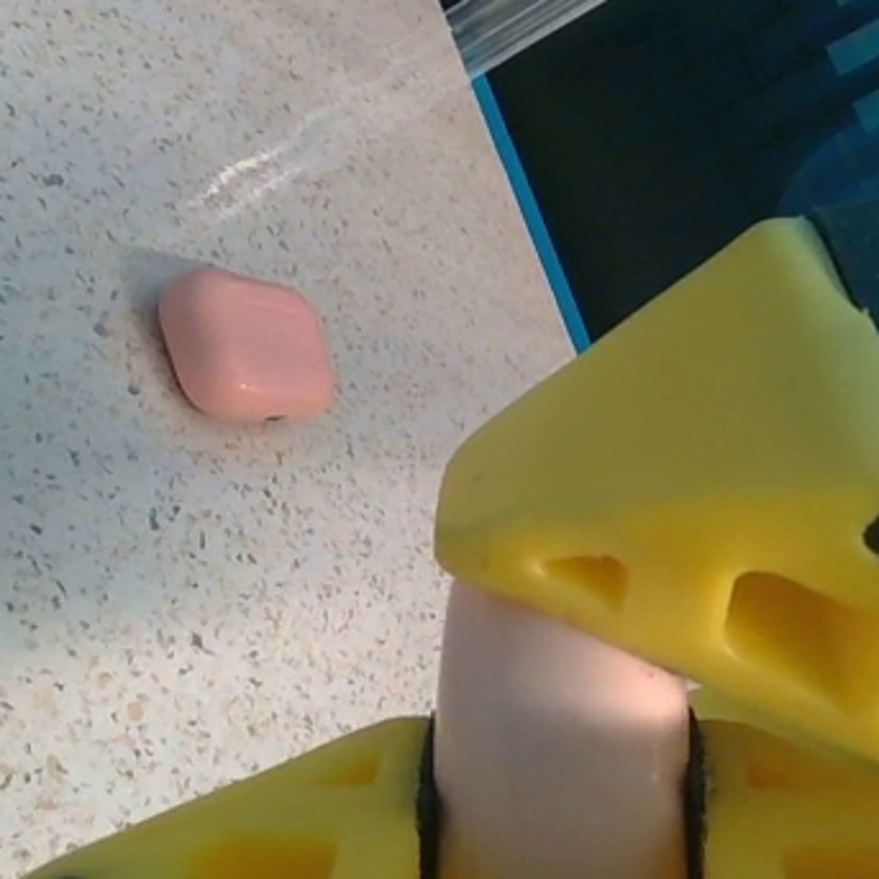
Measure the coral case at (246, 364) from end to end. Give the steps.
Physical size ≈ 4.2 cm
Edges: (246, 278), (246, 424)
Size in the image = 424 - 278 = 146 px
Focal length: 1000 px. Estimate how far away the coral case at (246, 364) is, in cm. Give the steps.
Depth = focal length · physical size / size in the image = 1000 · 4.2 / 146 = 28.8 cm
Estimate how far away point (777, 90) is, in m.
0.664
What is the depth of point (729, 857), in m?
0.065
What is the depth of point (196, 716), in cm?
23.4
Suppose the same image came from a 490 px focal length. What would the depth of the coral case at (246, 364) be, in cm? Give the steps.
Depth = focal length · physical size / size in the image = 490 · 4.2 / 146 = 14.1 cm
